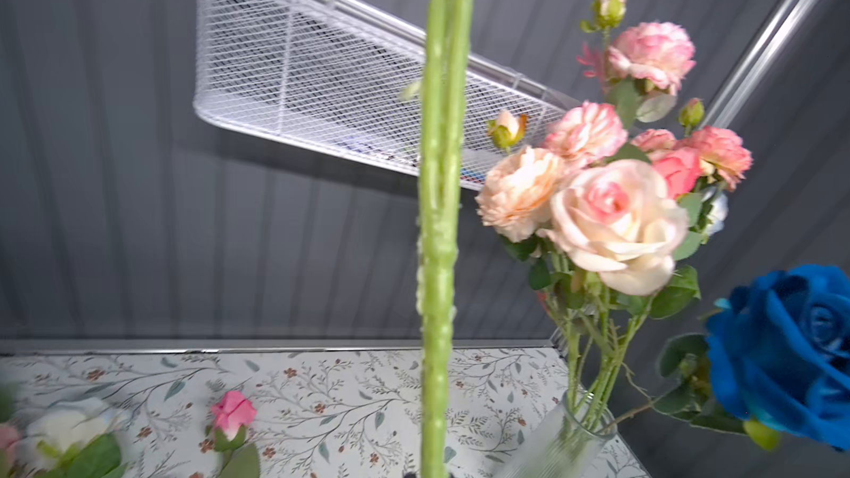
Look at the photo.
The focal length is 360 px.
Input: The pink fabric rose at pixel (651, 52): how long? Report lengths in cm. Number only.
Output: 6.9
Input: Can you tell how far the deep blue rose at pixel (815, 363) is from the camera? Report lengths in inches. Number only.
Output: 5.2
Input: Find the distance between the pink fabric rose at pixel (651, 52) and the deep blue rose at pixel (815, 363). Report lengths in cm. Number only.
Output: 26.4
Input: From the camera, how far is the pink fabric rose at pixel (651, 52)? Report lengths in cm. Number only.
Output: 29.3
